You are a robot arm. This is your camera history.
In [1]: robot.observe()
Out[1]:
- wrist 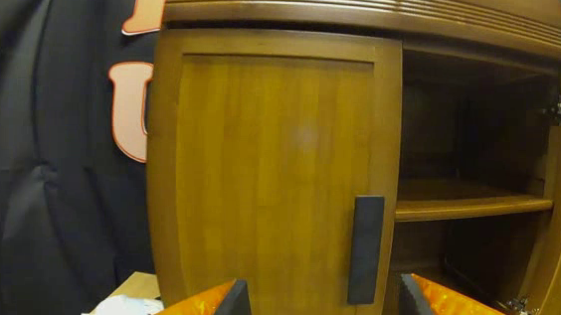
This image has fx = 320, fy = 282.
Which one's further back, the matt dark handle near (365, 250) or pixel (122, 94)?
Pixel (122, 94).
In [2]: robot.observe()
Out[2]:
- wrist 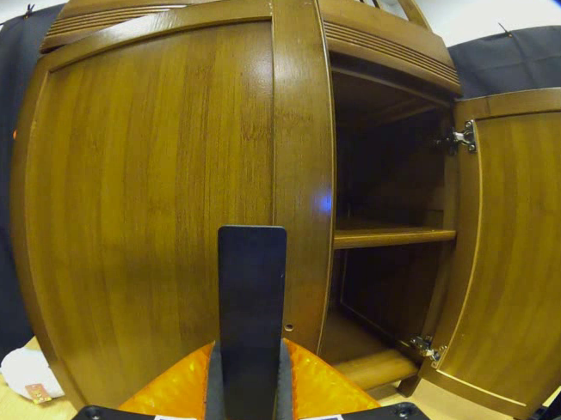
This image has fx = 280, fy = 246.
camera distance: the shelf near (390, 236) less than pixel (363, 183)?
Yes.
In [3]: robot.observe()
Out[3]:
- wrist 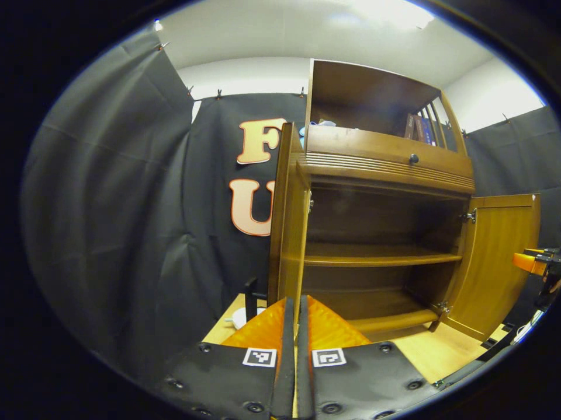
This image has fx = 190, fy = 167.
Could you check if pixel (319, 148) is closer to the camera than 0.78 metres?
Yes.
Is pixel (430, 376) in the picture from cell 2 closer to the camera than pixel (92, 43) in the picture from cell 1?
Yes.
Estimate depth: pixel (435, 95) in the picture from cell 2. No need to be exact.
0.31 metres.
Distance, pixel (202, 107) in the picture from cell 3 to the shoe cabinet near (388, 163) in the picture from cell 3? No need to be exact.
1.19 metres.
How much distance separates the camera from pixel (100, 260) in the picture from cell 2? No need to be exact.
0.16 metres.
